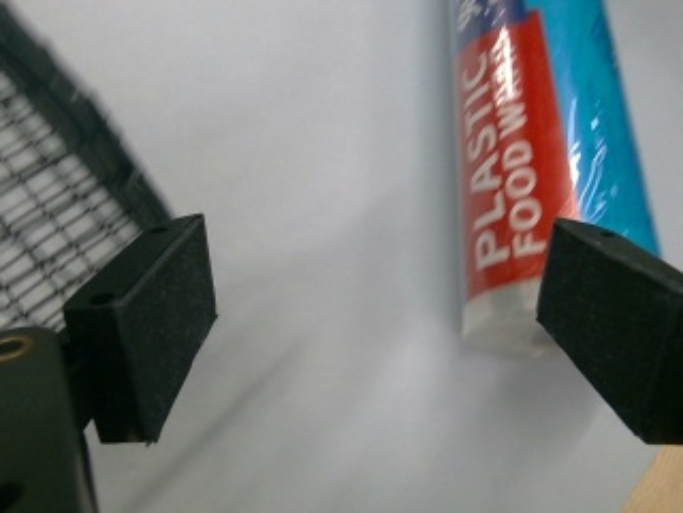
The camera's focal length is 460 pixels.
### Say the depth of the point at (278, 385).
It's roughly 16.1 centimeters from the lens.

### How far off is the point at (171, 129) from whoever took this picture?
It's about 19.1 centimeters away.

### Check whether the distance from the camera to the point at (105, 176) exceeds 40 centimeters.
no

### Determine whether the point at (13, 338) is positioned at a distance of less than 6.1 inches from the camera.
yes

